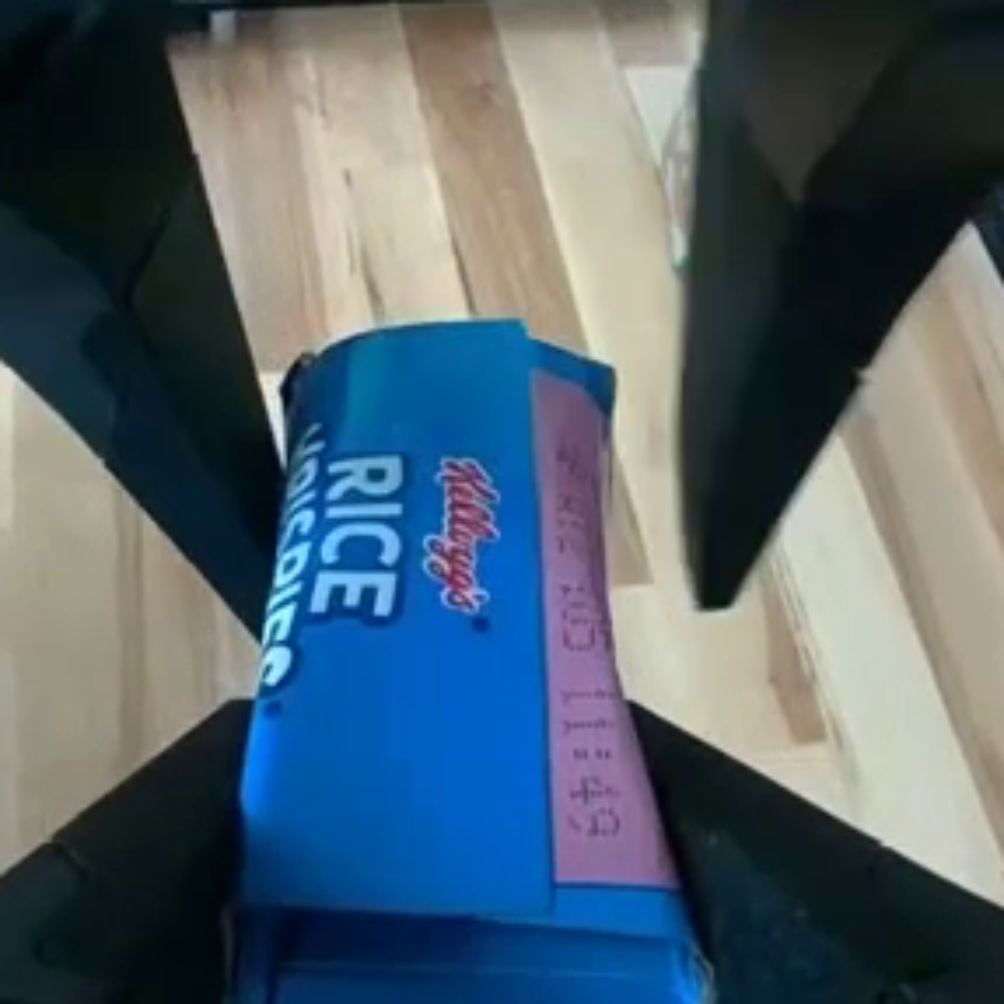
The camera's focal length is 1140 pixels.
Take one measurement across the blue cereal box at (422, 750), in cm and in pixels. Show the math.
Real span ≈ 2.9 cm
Opposite edges: (250, 750), (638, 750)
Apparent span = 638 - 250 = 388 px
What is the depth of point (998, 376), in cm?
45.1
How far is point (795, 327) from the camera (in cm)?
9.7
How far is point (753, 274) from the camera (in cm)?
9.8
